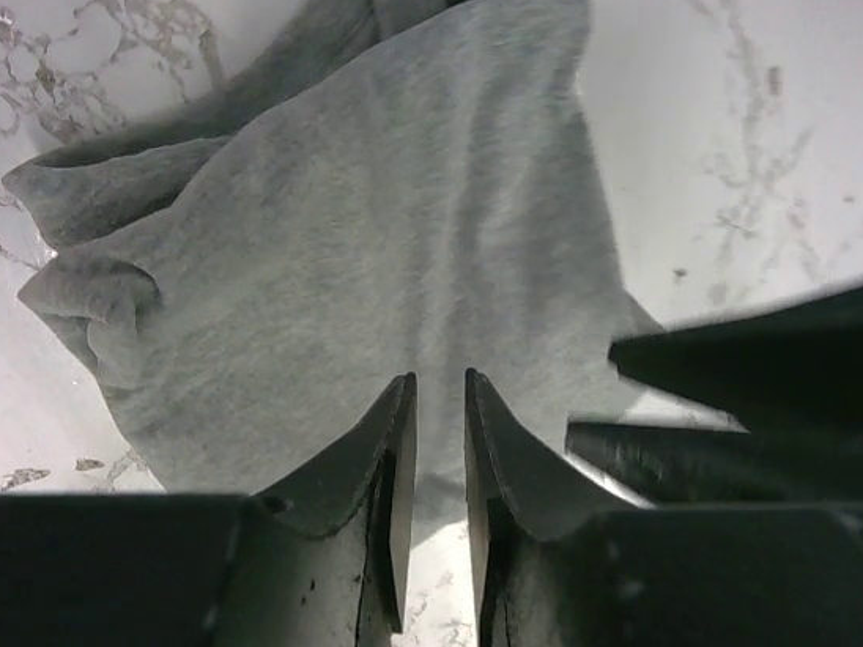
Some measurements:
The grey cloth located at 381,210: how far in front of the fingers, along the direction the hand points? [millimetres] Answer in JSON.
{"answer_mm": 70}
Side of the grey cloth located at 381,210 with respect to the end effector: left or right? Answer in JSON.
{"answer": "left"}
